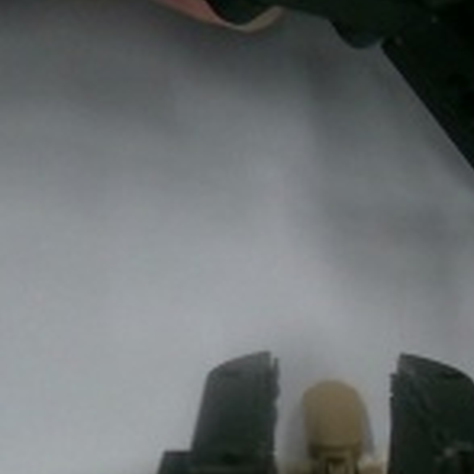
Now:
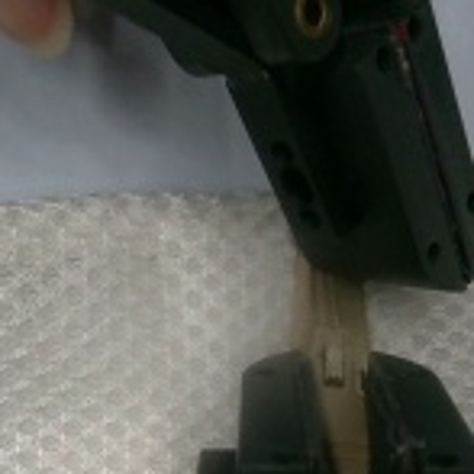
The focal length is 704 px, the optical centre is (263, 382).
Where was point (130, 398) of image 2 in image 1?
out of view
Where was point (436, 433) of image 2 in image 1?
on the gripper
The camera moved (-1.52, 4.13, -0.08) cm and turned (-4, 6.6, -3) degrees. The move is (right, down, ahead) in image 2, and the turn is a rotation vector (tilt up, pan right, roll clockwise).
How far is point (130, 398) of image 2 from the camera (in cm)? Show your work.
Match in image 1: out of view, so can't triangulate
Estimated depth ≈ 11.5 cm
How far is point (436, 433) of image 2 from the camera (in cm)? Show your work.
Match in image 1: it moves with the camera, so can't triangulate
Estimated depth ≈ 7.5 cm
